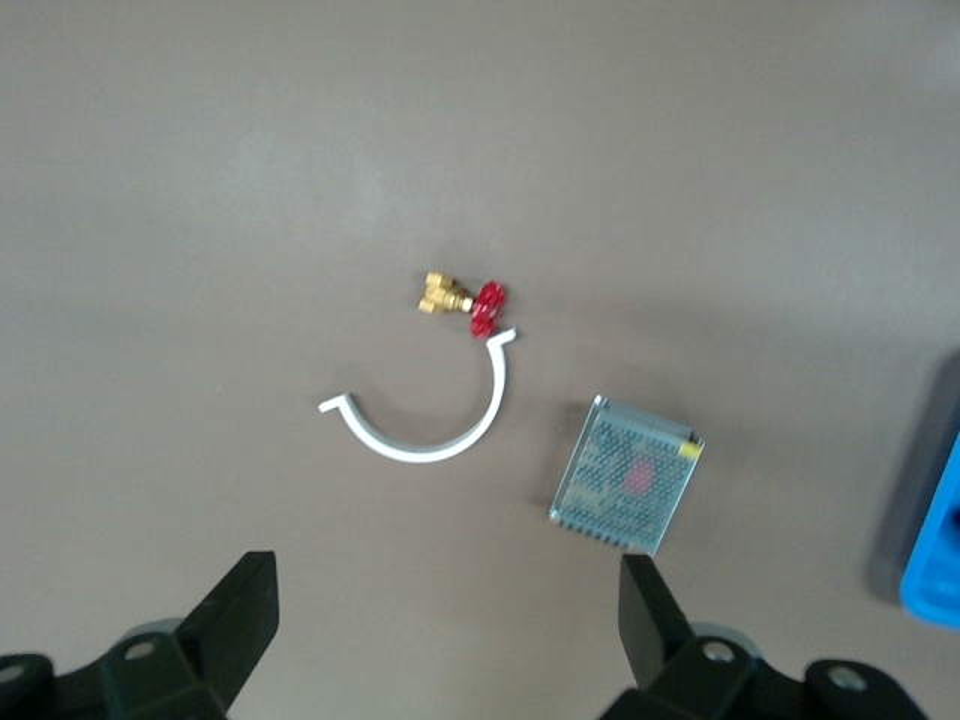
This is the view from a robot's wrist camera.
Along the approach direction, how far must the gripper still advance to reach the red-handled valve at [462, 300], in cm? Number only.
36.7
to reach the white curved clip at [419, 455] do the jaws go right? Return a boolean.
false
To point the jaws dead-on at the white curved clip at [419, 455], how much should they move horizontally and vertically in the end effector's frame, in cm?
left 5.3 and down 5.7
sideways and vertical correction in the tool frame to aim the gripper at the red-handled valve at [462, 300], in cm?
left 1.0 and up 8.9
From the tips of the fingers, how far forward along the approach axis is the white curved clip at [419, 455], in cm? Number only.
38.8
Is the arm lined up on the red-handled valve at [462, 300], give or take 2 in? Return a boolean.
false
